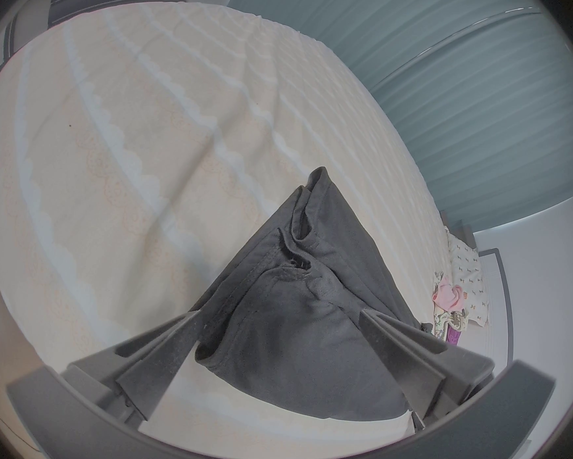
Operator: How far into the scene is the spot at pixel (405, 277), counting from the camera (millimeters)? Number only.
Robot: 314
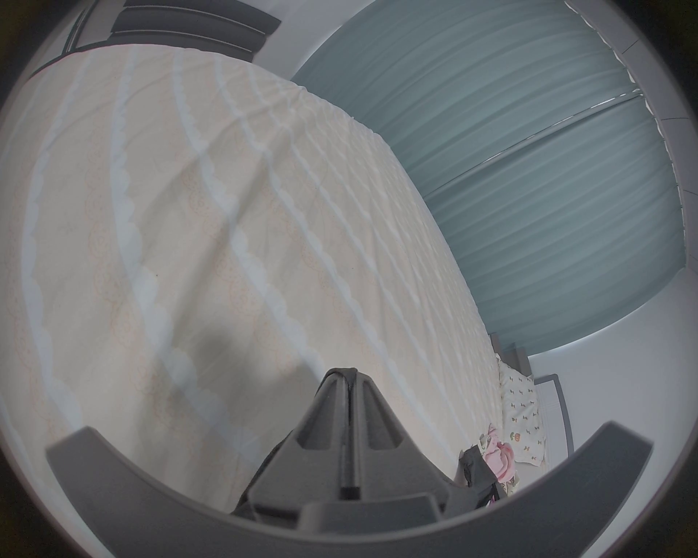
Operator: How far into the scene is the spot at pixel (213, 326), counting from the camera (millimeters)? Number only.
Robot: 101
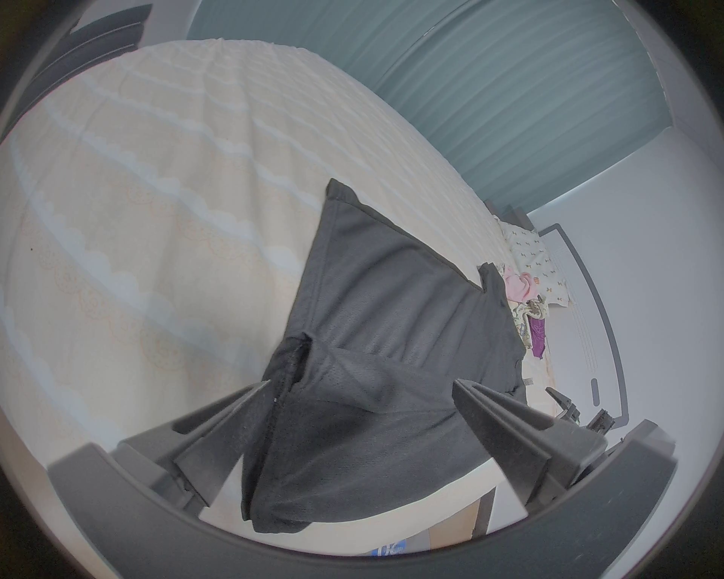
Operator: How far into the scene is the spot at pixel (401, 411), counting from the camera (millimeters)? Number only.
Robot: 146
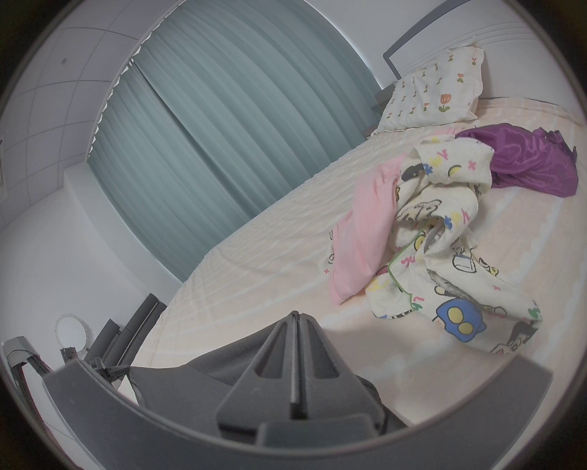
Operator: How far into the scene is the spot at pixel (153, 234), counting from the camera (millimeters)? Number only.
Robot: 1686
